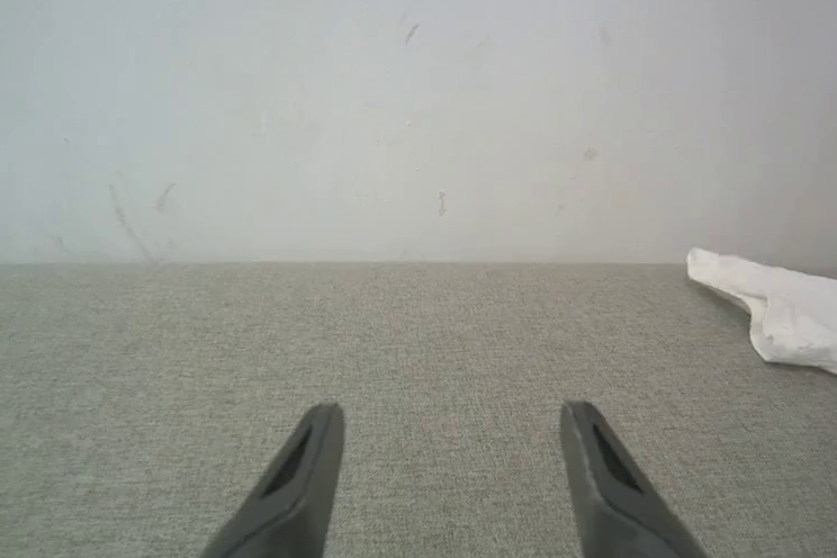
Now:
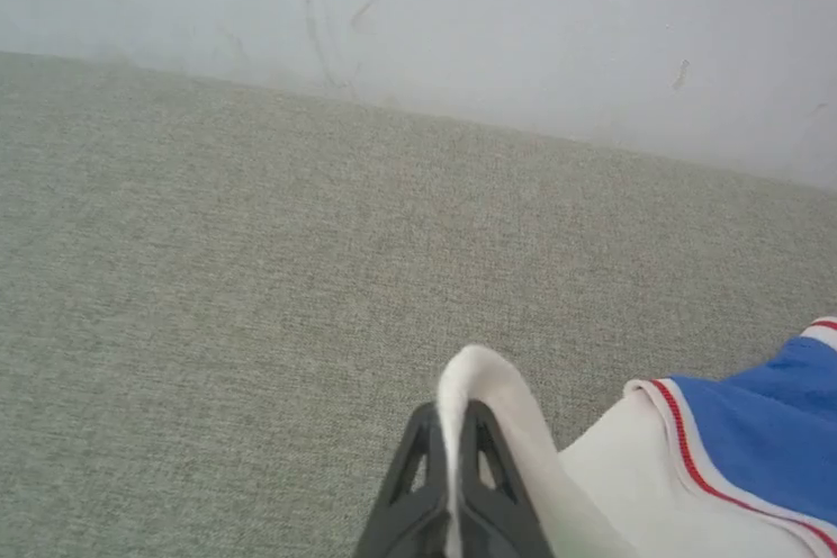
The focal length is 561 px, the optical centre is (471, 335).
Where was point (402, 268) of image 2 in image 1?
[151, 365]
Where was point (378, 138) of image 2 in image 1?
[158, 281]
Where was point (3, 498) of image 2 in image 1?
out of view
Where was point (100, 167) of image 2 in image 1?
out of view
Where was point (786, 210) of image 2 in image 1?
[519, 277]
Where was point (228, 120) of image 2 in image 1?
[18, 289]
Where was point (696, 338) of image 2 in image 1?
[415, 371]
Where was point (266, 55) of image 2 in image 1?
[84, 246]
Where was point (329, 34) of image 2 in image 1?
[138, 219]
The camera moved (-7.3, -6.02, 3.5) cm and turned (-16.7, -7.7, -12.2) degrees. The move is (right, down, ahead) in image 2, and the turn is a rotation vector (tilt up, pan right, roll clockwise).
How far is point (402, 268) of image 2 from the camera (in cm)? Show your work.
In image 1: (151, 365)
Lens distortion: small
Without the rotation = (151, 365) rotated by (16.7, 7.7, 12.2) degrees = (251, 143)
Parallax in x = 251 - 402 = -151 px
Pixels from centre = 251 - 471 = -220 px
Depth = (focal length * move right - pixels from centre * move ahead) / parallax = (561 * (-7.3) - (-220) * 3.5) / (-151) = (-4095.3 - (-770)) / (-151) = -3325.3 / (-151) = 22.0 cm
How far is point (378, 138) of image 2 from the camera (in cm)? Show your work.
In image 1: (158, 281)
Lens distortion: small
Without the rotation = (158, 281) rotated by (16.7, 7.7, 12.2) degrees = (264, 55)
Parallax in x = 264 - 378 = -114 px
Pixels from centre = 264 - 471 = -207 px
Depth = (focal length * move right - pixels from centre * move ahead) / parallax = (561 * (-7.3) - (-207) * 3.5) / (-114) = (-4095.3 - (-724.5)) / (-114) = -3370.8 / (-114) = 29.6 cm
